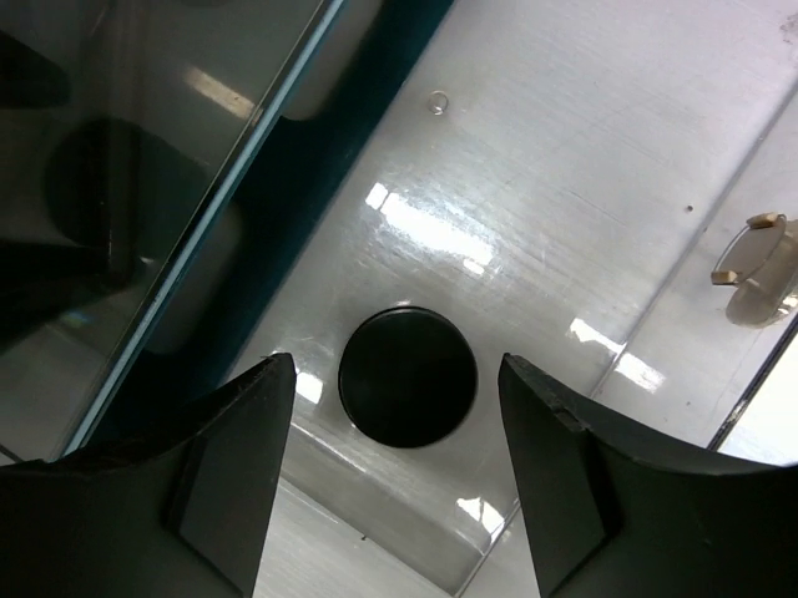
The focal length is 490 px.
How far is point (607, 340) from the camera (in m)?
0.186
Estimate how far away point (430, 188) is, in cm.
19.1
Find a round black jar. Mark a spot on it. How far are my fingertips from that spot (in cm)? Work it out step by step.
Where the fingertips would meet: pixel (394, 366), depth ≈ 14.9 cm
Round black jar: pixel (408, 375), depth ≈ 18.7 cm
Ahead = object depth − fingertip depth = 18.7 − 14.9 = 3.8 cm
Right of the fingertips ≈ 0.5 cm
Down from the fingertips ≈ 0.9 cm
Straight-line distance = √(ahead² + right² + down²) = √(3.8² + 0.5² + 0.9²) = 3.9 cm
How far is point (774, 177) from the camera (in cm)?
18.0
